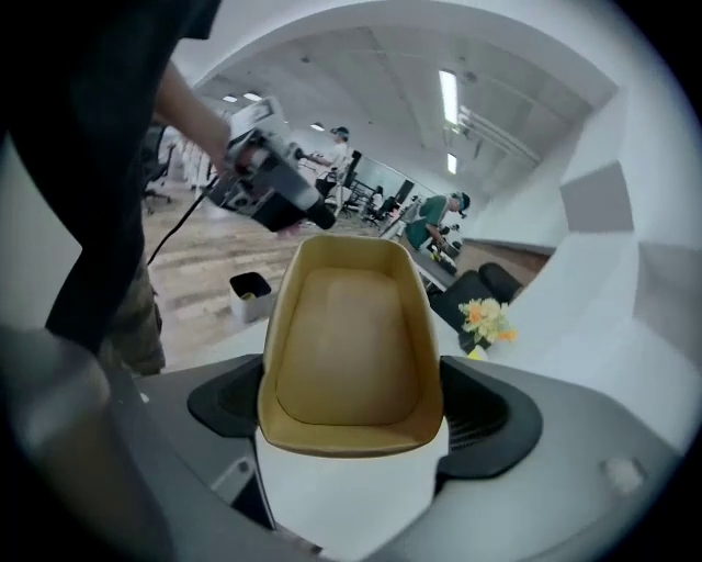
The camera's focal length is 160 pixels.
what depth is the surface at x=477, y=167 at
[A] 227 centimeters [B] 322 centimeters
[B] 322 centimeters

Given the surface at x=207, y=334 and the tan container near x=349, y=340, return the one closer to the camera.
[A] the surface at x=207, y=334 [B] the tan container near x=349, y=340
[B] the tan container near x=349, y=340

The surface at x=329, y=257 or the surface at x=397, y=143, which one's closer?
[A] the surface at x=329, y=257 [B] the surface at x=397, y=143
[A] the surface at x=329, y=257

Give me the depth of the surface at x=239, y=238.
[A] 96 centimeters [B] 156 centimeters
[B] 156 centimeters

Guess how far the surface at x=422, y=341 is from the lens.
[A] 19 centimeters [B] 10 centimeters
[B] 10 centimeters

